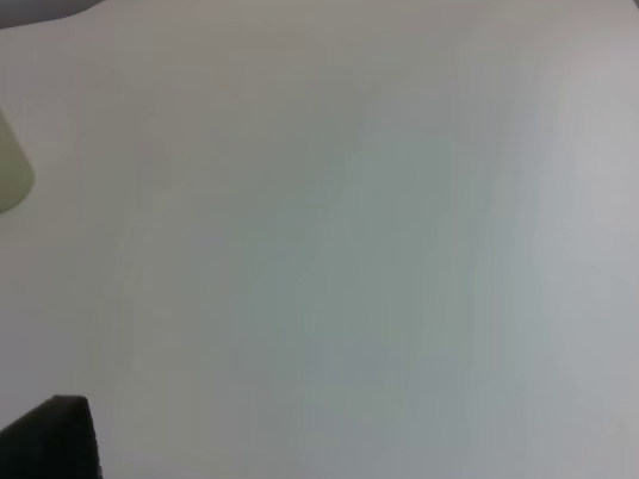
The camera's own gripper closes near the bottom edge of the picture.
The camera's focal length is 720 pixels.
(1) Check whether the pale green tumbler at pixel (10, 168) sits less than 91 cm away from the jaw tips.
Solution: Yes.
